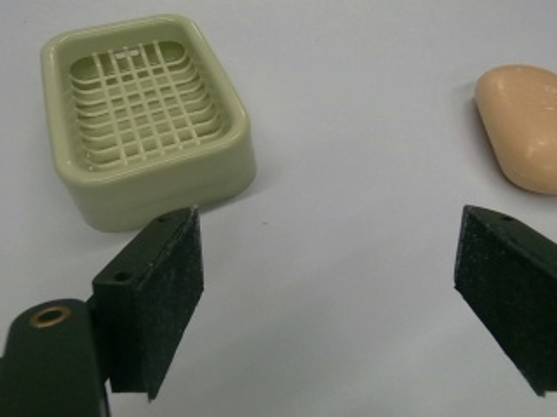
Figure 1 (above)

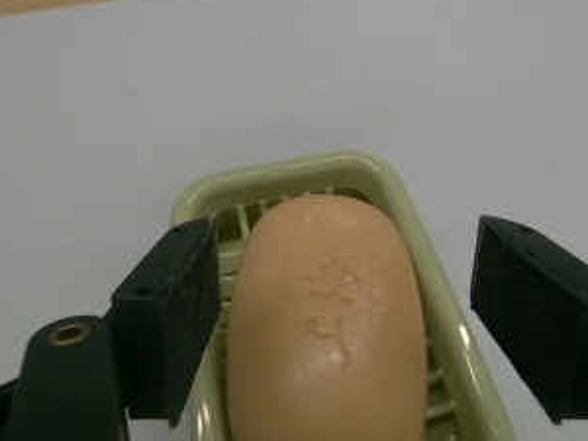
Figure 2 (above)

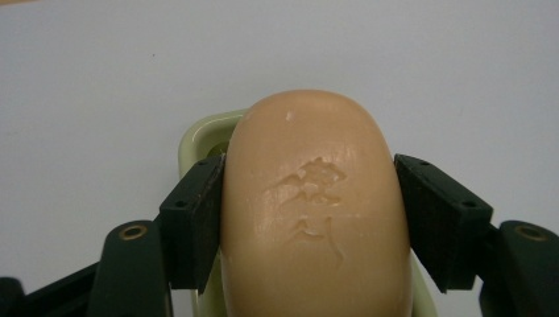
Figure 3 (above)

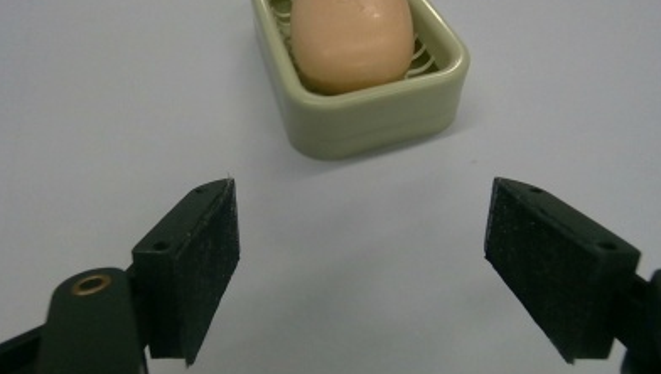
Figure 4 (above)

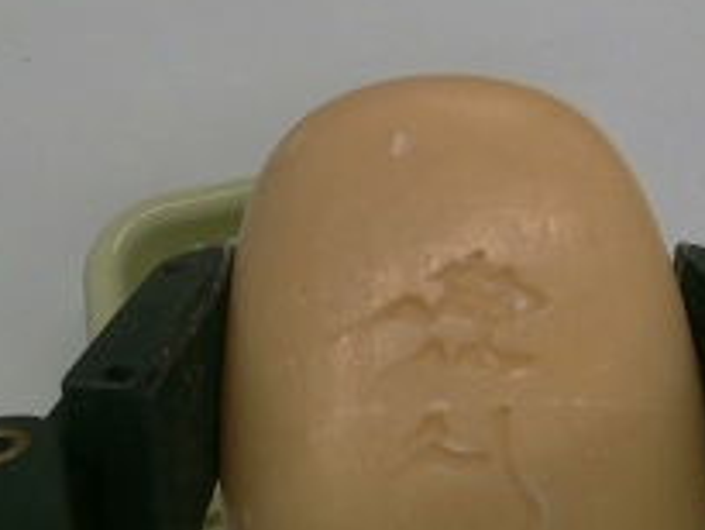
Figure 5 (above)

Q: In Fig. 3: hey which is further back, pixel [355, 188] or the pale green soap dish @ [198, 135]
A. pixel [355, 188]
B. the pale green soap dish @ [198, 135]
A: B
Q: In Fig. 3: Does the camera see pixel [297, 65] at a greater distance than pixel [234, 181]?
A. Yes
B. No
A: A
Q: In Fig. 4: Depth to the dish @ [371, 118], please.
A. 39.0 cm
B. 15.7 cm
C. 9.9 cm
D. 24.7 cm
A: B
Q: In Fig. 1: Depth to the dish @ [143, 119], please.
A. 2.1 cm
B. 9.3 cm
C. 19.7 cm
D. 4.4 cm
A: C
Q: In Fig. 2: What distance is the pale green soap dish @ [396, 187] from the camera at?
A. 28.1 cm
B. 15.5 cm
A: B
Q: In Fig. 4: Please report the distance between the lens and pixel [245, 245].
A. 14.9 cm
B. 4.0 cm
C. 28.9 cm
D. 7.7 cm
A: A
